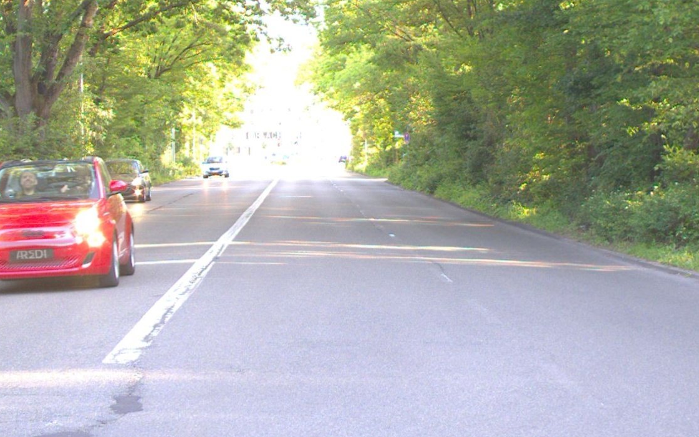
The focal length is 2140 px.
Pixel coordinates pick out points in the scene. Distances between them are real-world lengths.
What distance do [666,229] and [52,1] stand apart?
41856mm

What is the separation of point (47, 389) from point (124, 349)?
268 centimetres

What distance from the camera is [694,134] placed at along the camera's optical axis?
3273 cm

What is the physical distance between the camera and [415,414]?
12490 mm

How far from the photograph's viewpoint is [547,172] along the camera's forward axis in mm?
52657

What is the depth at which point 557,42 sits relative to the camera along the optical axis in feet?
158

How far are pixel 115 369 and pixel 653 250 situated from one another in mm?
18750

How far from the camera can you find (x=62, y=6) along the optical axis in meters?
68.7

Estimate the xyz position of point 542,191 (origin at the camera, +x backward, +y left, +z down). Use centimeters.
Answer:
(-5137, -462, -65)

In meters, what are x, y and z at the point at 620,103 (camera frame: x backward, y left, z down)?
(-40.18, -5.09, -2.15)

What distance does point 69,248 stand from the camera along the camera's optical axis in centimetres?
2405

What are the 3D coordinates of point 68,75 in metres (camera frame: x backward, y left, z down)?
(-71.21, 9.39, -4.75)

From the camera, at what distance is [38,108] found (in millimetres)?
70227

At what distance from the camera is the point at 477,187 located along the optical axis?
67874 millimetres

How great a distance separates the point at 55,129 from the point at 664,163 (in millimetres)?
37301

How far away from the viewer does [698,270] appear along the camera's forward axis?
1131 inches

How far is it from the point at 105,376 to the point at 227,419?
2393mm
